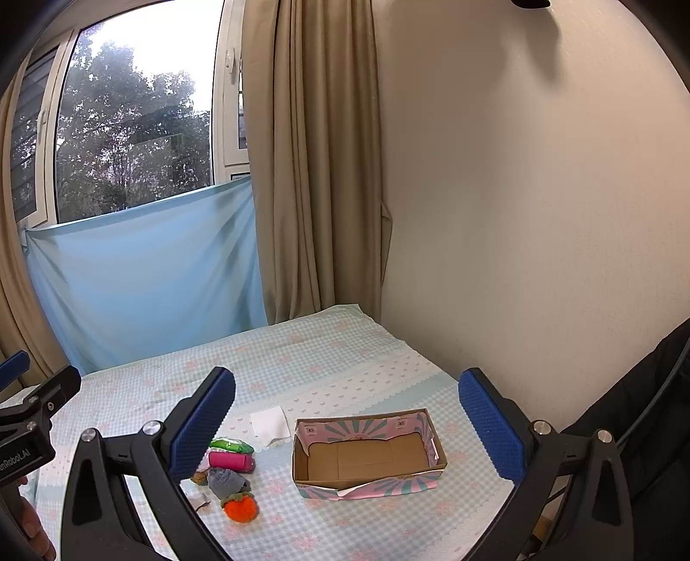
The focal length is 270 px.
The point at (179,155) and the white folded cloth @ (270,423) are 1070mm apart.
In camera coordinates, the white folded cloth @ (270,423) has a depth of 647mm.
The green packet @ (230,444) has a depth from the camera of 522mm.
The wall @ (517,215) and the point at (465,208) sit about 211mm from each other.
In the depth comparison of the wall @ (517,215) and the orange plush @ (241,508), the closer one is the orange plush.
